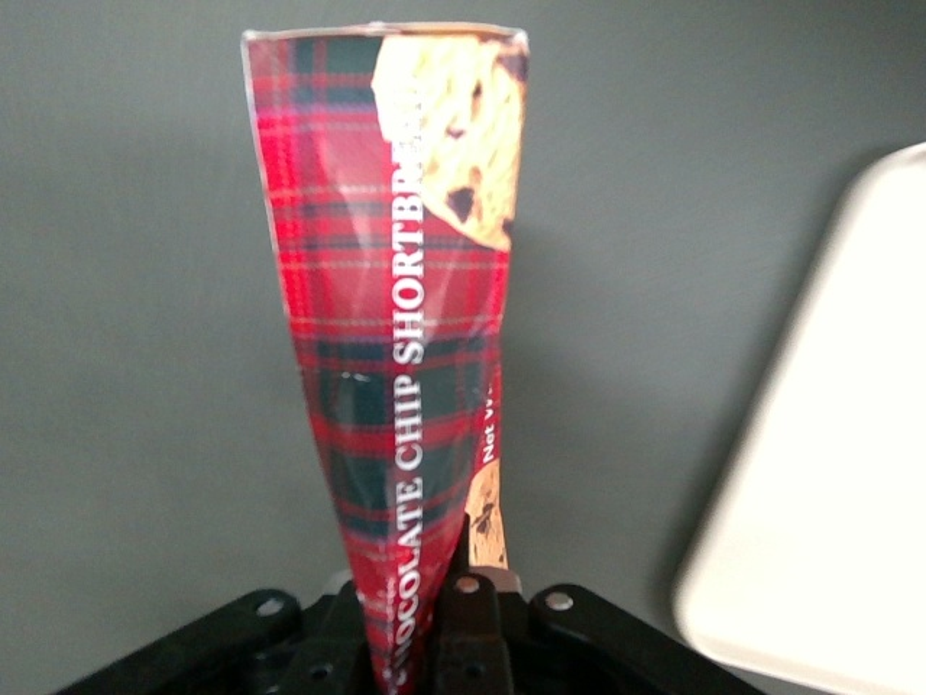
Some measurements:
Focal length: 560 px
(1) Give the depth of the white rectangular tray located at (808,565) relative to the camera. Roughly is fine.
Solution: Close to 29 cm.
